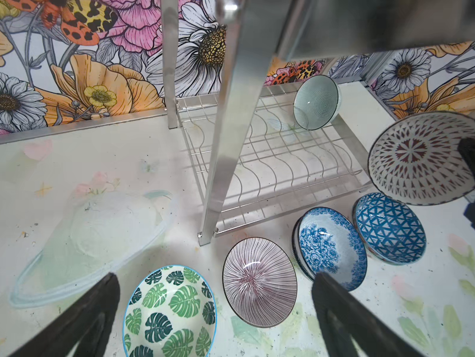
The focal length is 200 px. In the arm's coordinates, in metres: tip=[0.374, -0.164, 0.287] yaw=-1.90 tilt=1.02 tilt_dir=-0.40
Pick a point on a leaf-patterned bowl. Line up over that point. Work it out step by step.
Leaf-patterned bowl: pixel (169, 311)
Going straight down, the gripper lands at: (198, 299)
Error right in the picture ~ -0.043 m
Error up in the picture ~ -0.014 m
Picture right, in the arm's axes = (cos(yaw), sin(yaw)) = (cos(-1.90), sin(-1.90)) = (-0.323, -0.946)
Picture up, in the arm's axes = (-sin(yaw), cos(yaw)) = (0.946, -0.323)
Move = error right * picture right + error up * picture up = -0.043 * (-0.323, -0.946) + (-0.014) * (0.946, -0.323) = (0.001, 0.045) m
Target = tip + move = (0.374, -0.164) + (0.001, 0.045) = (0.375, -0.119) m
Length of the move = sqrt(0.001**2 + 0.045**2) = 0.045 m
Lined up already (within 0.02 m)? 0.045 >= 0.02, so no
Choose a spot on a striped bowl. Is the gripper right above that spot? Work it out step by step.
Striped bowl: pixel (260, 283)
Going straight down, the gripper lands at: (198, 299)
Error right in the picture ~ 0.104 m
Error up in the picture ~ 0.022 m
Picture right, in the arm's axes = (cos(yaw), sin(yaw)) = (cos(-1.90), sin(-1.90)) = (-0.323, -0.946)
Picture up, in the arm's axes = (-sin(yaw), cos(yaw)) = (0.946, -0.323)
Move = error right * picture right + error up * picture up = 0.104 * (-0.323, -0.946) + 0.022 * (0.946, -0.323) = (-0.013, -0.105) m
Target = tip + move = (0.374, -0.164) + (-0.013, -0.105) = (0.361, -0.269) m
Length of the move = sqrt((-0.013)**2 + (-0.105)**2) = 0.106 m
Lined up (within 0.02 m)? 0.106 >= 0.02, so no
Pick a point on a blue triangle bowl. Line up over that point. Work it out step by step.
Blue triangle bowl: pixel (389, 228)
Going straight down, the gripper lands at: (198, 299)
Error right in the picture ~ 0.367 m
Error up in the picture ~ 0.106 m
Picture right, in the arm's axes = (cos(yaw), sin(yaw)) = (cos(-1.90), sin(-1.90)) = (-0.323, -0.946)
Picture up, in the arm's axes = (-sin(yaw), cos(yaw)) = (0.946, -0.323)
Move = error right * picture right + error up * picture up = 0.367 * (-0.323, -0.946) + 0.106 * (0.946, -0.323) = (-0.018, -0.381) m
Target = tip + move = (0.374, -0.164) + (-0.018, -0.381) = (0.356, -0.545) m
Length of the move = sqrt((-0.018)**2 + (-0.381)**2) = 0.381 m
Lined up already (within 0.02 m)? 0.381 >= 0.02, so no
